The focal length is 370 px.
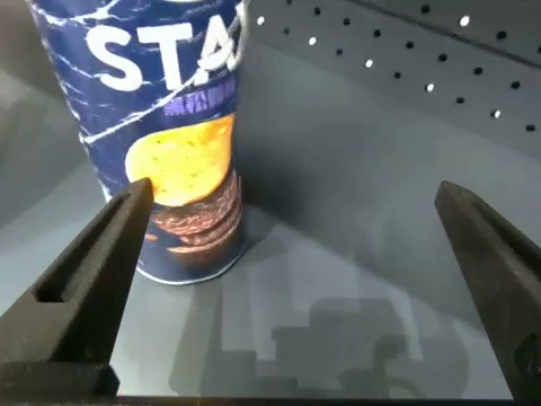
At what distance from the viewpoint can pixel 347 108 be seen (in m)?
0.277

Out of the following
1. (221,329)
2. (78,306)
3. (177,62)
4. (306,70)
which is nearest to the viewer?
(78,306)

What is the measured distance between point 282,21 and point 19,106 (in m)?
0.207

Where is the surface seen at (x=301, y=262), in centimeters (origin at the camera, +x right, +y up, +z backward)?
(1.7, -3.3, -20.2)

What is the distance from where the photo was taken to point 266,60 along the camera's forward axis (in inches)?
11.97

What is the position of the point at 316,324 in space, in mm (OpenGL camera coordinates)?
(23, -60, -183)

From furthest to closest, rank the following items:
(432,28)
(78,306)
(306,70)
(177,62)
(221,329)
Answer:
(306,70)
(432,28)
(221,329)
(177,62)
(78,306)

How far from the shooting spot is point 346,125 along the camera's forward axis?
0.874 feet

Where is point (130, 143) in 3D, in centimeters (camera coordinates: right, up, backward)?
(-4.3, 1.8, -11.3)

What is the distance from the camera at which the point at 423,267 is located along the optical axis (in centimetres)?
20.4

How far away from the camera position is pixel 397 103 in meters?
0.284

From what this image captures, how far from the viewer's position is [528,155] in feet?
0.852

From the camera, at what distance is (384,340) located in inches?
7.13

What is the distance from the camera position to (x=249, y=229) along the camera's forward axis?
213mm

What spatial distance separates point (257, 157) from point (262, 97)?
6.0cm

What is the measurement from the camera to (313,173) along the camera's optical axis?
0.239 m

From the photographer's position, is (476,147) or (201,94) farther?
(476,147)

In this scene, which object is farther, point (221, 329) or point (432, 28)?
point (432, 28)

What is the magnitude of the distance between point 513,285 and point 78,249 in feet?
0.329

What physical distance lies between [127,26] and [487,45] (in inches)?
9.20

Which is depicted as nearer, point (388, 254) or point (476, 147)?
point (388, 254)

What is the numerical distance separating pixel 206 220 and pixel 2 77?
23.8 cm
